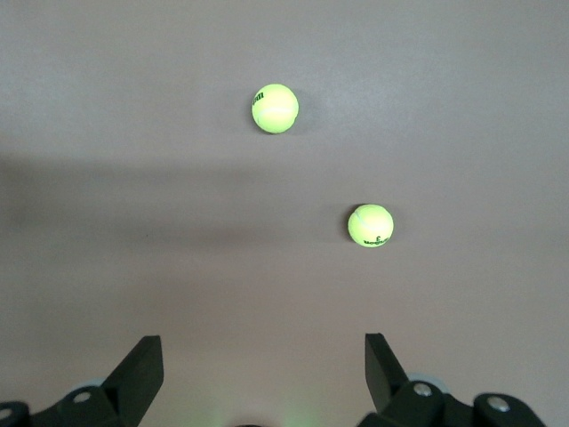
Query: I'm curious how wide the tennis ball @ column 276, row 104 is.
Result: 2.6 in
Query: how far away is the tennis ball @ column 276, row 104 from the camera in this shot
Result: 18.5 in
